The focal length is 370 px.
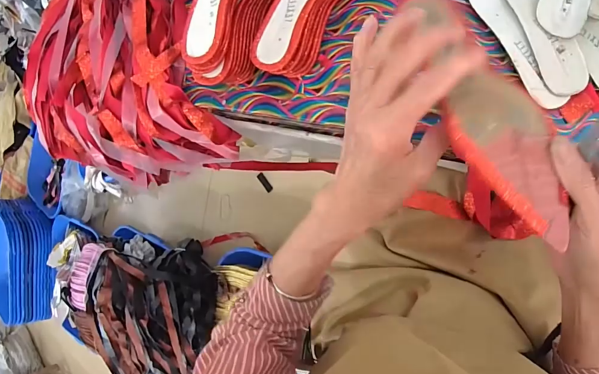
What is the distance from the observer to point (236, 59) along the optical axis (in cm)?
42.5

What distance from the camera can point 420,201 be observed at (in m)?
0.449

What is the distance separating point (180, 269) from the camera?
1.115m

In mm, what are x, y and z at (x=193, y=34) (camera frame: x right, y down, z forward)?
(-126, -174, 388)

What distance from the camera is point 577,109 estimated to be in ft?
1.022

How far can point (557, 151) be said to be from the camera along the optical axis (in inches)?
8.02

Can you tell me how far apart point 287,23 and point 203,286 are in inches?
32.75

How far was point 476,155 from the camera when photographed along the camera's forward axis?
22.0 cm

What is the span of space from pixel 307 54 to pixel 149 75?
0.821ft

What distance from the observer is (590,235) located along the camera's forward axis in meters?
0.197

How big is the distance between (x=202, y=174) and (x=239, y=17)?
1013 millimetres

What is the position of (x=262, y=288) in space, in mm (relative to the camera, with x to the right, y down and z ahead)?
(-37, 95, 342)

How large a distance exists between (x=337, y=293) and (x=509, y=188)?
331mm

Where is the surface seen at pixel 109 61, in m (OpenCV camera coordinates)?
(-0.301, -0.196, 0.497)

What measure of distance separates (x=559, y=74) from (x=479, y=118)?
19.4 cm

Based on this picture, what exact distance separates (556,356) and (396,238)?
248mm

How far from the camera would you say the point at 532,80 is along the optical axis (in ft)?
1.067

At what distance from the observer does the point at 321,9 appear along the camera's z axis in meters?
0.409
